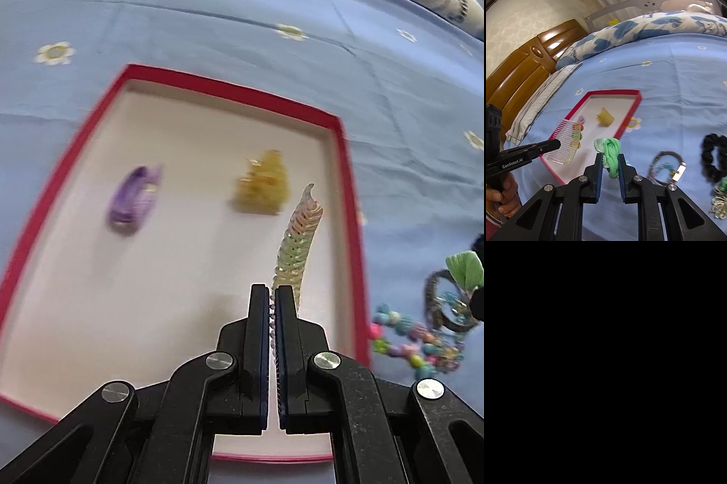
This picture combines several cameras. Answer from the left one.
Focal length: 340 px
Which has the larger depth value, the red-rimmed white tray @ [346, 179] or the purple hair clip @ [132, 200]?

the red-rimmed white tray

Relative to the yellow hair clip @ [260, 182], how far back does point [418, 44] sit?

around 31.1 centimeters

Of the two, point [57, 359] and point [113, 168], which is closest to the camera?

point [57, 359]

